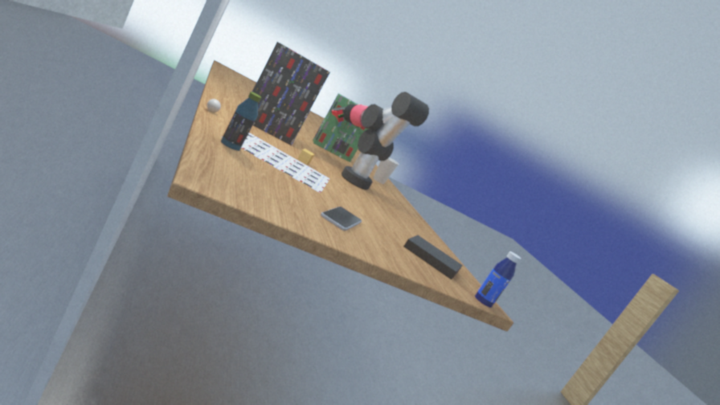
Judging by eye, the cup at (385, 170) is 6.1 feet from the camera.
Judging by eye, the box at (433, 256) is 3.9 feet from the camera.
Judging by eye, pixel (402, 104) is 4.9 feet from the camera.
Judging by eye, pixel (383, 184) is 6.2 feet from the camera.
Judging by eye, pixel (361, 280) is 8.7 feet from the camera.
Judging by eye, pixel (309, 211) is 3.5 feet from the camera.
The estimated depth of pixel (319, 72) from the camera is 5.1 feet.
